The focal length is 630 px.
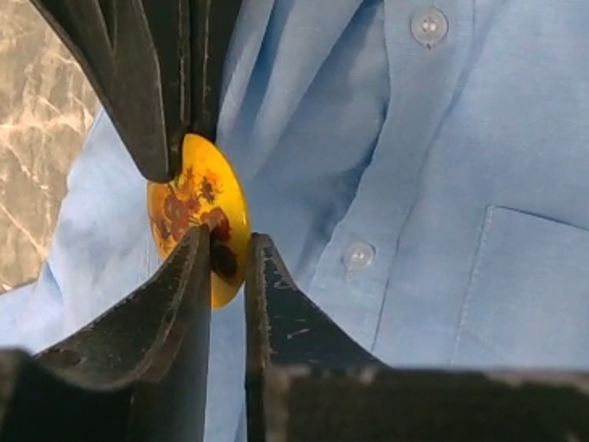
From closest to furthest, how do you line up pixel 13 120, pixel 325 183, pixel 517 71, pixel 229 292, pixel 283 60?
pixel 229 292 < pixel 283 60 < pixel 517 71 < pixel 325 183 < pixel 13 120

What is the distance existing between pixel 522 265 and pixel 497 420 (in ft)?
0.644

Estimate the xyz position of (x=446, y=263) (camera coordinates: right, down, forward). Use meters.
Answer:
(0.054, 0.015, 0.232)

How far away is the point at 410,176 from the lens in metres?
0.235

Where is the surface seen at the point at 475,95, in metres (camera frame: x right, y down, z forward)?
(0.063, -0.044, 0.223)

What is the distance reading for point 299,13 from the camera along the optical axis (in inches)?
7.57

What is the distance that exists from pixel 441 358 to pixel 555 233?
0.201 feet

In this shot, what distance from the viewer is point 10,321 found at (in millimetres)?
310

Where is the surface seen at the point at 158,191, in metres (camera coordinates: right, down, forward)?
(-0.036, -0.008, 0.166)

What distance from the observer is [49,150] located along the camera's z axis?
30.9cm

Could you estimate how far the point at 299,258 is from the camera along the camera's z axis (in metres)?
0.249

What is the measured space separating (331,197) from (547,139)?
0.078 meters

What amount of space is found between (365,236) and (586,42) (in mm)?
100

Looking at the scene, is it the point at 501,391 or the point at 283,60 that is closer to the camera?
the point at 501,391

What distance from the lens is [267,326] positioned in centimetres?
9.1

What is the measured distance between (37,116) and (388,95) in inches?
7.27

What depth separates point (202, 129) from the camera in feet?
0.509

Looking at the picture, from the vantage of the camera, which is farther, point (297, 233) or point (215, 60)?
point (297, 233)

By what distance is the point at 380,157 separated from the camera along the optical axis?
0.774ft

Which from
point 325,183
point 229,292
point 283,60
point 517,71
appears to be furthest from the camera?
point 325,183

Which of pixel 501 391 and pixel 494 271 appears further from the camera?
pixel 494 271

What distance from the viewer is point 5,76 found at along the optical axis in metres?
0.319

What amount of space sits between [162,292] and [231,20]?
82 millimetres
